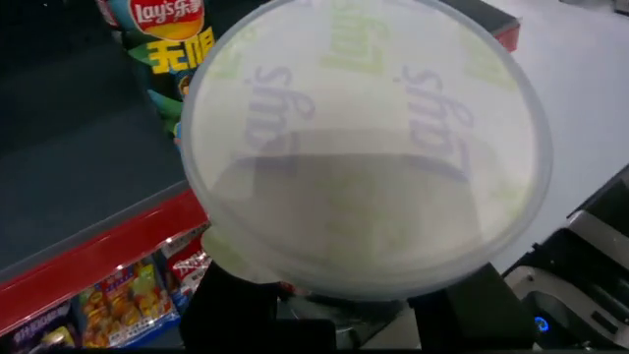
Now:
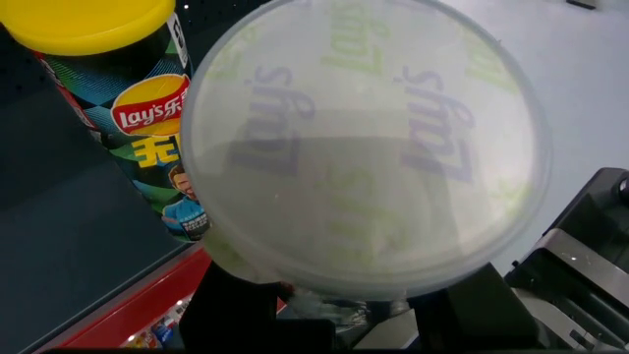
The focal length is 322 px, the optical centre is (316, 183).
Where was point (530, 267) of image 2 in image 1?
[550, 249]
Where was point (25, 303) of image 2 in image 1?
[52, 210]
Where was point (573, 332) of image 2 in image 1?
[595, 314]
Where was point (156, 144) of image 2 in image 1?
[168, 48]
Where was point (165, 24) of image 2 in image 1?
out of view
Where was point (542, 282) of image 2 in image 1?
[562, 263]
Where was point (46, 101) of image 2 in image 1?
[89, 58]
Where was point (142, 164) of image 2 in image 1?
[155, 70]
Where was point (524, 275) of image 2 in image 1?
[544, 257]
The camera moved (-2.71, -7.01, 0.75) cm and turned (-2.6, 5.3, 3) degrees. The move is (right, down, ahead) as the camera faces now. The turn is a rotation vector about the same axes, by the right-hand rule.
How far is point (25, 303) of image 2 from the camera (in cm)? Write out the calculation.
In image 1: (52, 210)
Lens distortion: small
With the camera's turn undone = (52, 210) rotated by (2.6, -5.3, -3) degrees = (1, 213)
Parallax in y = 213 - 303 = -90 px
Pixels from centre = 213 - 183 = 30 px
Depth = (focal length · move down - pixels from centre · move ahead) / parallax = (322 · (-7.01) - 30 · 0.75) / (-90) = (-2257.22 - 22.5) / (-90) = -2279.72 / (-90) = 25.3 cm
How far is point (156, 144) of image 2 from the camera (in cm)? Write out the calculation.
In image 1: (168, 48)
Lens distortion: small
With the camera's turn undone = (168, 48) rotated by (2.6, -5.3, -3) degrees = (119, 32)
Parallax in y = 32 - 144 = -112 px
Pixels from centre = 32 - 183 = -151 px
Depth = (focal length · move down - pixels from centre · move ahead) / parallax = (322 · (-7.01) - (-151) · 0.75) / (-112) = (-2257.22 - (-113.25)) / (-112) = -2143.97 / (-112) = 19.1 cm
